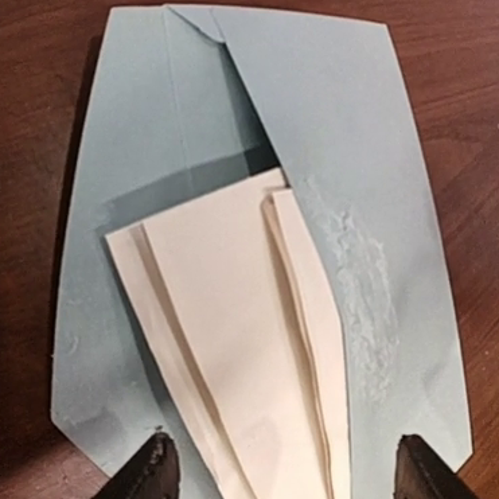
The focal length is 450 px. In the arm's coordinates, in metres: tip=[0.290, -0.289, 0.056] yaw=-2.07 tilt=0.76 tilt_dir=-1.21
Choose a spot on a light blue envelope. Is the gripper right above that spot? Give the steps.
Light blue envelope: pixel (211, 94)
Going straight down, the gripper lands at: (220, 416)
Error right in the image ≈ -0.002 m
Error up in the image ≈ 0.102 m
Image right, in the arm's axes = (cos(yaw), sin(yaw)) = (cos(-2.07), sin(-2.07)) = (-0.479, -0.878)
Image up, in the arm's axes = (-sin(yaw), cos(yaw)) = (0.878, -0.479)
Move = error right · image right + error up · image up = -0.002 · (-0.479, -0.878) + 0.102 · (0.878, -0.479) = (0.091, -0.047) m
New position = tip + move = (0.290, -0.289) + (0.091, -0.047) = (0.381, -0.336) m
Distance to move = √(0.091² + (-0.047)²) = 0.102 m
Lined up (within 0.02 m)? 0.102 ≥ 0.02, so no
